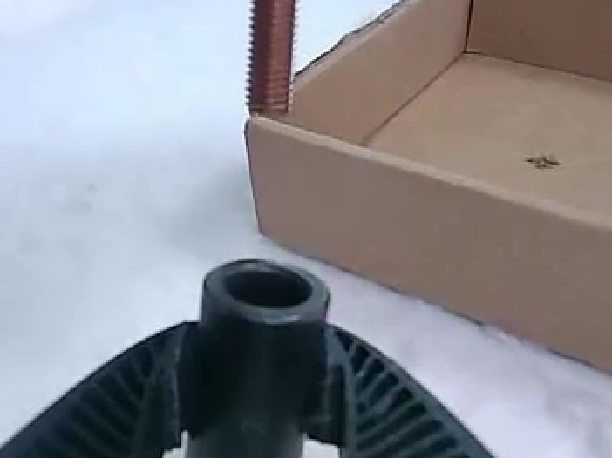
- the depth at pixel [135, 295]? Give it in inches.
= 8.6
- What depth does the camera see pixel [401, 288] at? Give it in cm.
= 21.0
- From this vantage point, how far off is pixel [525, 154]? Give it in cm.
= 26.3
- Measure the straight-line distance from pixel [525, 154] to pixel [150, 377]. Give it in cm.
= 18.5
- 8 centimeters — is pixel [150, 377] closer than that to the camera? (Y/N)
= N
